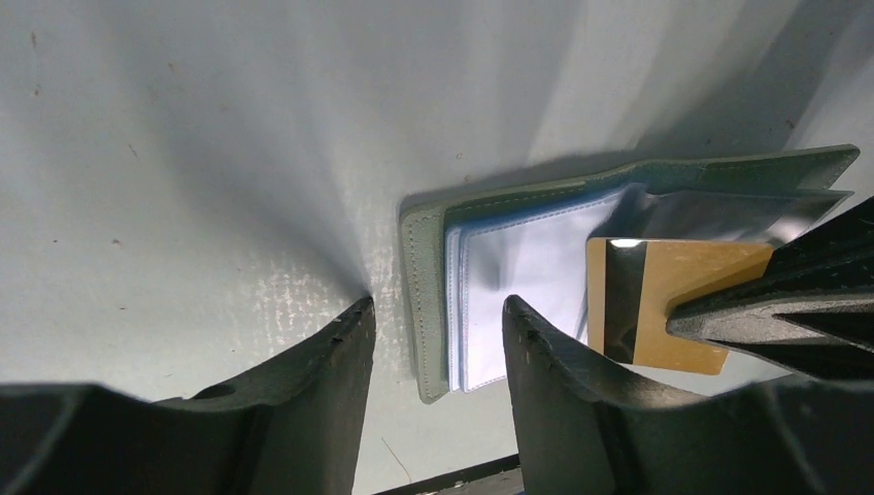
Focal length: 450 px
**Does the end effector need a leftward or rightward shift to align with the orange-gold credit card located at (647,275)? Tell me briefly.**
Relative to the gripper, the orange-gold credit card located at (647,275) is on the right.

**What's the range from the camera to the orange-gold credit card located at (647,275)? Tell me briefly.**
The orange-gold credit card located at (647,275) sits 6.2 inches from the camera.

